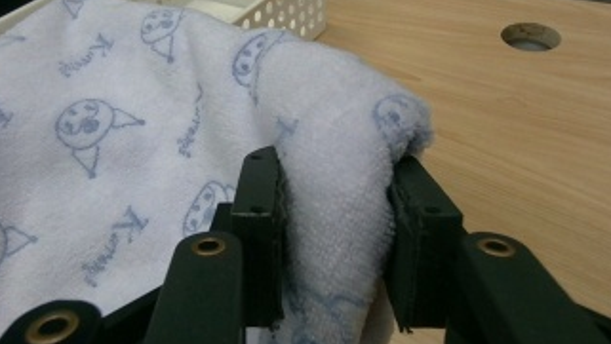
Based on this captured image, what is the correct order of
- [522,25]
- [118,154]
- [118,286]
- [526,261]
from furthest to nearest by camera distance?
[522,25]
[118,154]
[118,286]
[526,261]

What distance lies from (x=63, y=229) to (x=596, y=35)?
43.6 centimetres

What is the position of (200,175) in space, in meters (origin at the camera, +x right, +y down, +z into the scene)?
(-0.029, 0.001, 0.114)

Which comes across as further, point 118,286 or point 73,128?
point 73,128

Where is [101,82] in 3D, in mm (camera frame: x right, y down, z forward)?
(-73, -32, 143)

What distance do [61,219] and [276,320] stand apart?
72mm

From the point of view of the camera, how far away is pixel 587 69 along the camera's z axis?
0.340m

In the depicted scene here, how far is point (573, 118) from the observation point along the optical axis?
1.003 ft

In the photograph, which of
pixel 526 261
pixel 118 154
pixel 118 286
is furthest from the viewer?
pixel 118 154

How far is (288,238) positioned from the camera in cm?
9.0

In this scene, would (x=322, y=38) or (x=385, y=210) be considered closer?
(x=385, y=210)

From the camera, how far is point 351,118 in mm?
91

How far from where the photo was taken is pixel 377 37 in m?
0.405

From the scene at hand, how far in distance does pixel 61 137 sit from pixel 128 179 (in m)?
0.029

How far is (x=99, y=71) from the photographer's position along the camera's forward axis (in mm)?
147

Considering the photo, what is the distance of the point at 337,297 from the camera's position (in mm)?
83

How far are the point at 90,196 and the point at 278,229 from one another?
0.227 feet

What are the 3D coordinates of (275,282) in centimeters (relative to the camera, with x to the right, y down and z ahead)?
(-0.6, 2.1, 7.9)

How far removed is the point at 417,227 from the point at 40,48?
6.07 inches

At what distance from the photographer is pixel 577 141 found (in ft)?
0.955

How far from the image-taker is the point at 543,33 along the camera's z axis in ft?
1.244

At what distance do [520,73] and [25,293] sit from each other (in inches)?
14.38

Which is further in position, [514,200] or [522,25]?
[522,25]
